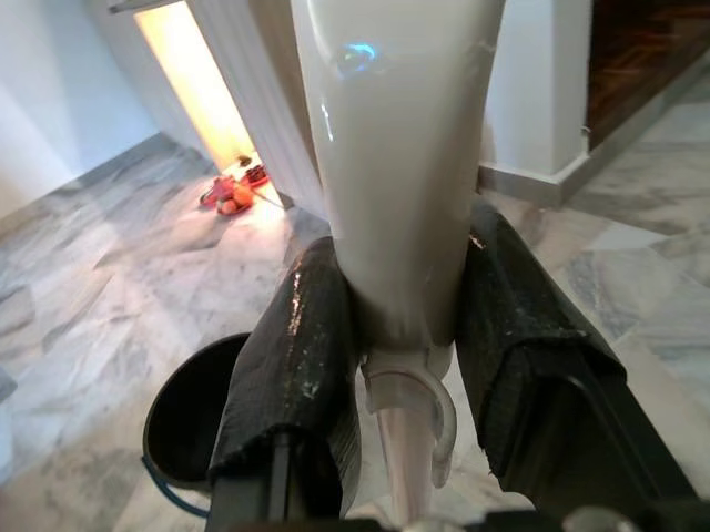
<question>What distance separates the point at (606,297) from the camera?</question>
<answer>Approximately 100.7 cm.</answer>
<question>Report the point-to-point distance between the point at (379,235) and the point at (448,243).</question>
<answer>Approximately 1.0 cm.</answer>
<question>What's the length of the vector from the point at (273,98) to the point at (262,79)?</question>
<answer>About 5.5 cm apart.</answer>
